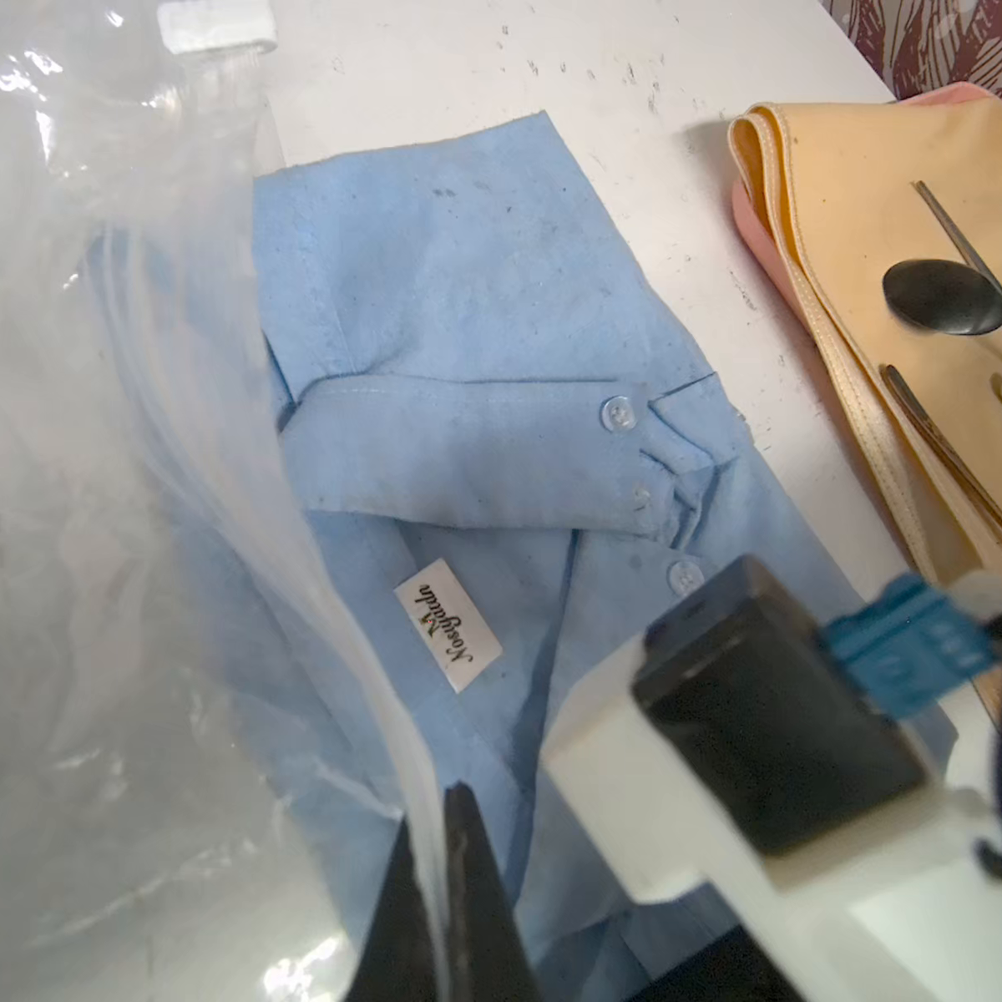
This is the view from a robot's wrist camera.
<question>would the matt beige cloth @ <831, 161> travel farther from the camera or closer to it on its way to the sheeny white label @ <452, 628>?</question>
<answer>closer</answer>
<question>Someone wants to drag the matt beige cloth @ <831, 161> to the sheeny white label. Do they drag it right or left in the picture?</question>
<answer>left</answer>
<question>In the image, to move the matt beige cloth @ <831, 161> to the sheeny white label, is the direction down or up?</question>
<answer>down</answer>
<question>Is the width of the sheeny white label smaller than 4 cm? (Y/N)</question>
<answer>Y.</answer>
